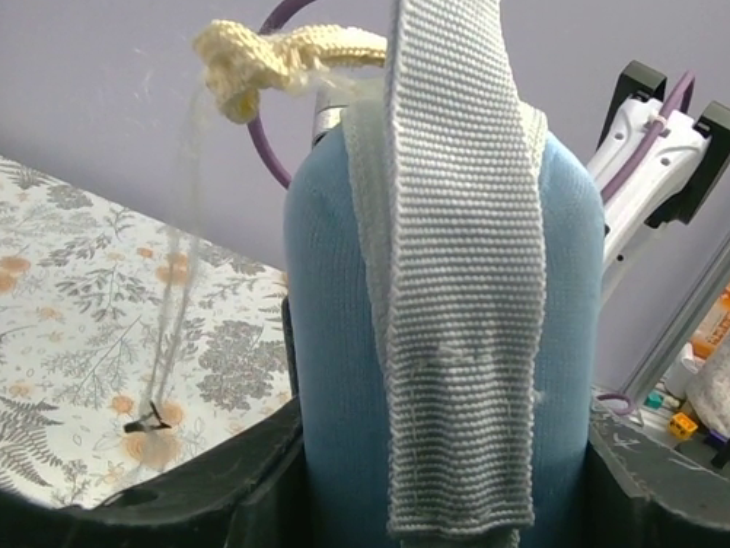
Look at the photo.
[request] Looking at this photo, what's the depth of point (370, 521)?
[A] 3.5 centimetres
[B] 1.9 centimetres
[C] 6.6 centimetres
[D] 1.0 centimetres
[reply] C
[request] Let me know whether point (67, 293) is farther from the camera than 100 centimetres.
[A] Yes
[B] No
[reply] B
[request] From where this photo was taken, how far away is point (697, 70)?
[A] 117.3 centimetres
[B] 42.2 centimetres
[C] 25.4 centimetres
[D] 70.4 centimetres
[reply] D
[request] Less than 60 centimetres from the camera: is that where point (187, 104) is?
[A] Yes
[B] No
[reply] B
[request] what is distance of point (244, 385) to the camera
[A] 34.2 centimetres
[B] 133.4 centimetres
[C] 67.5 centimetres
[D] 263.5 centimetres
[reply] C
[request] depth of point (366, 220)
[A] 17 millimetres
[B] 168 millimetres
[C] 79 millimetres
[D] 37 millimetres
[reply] C
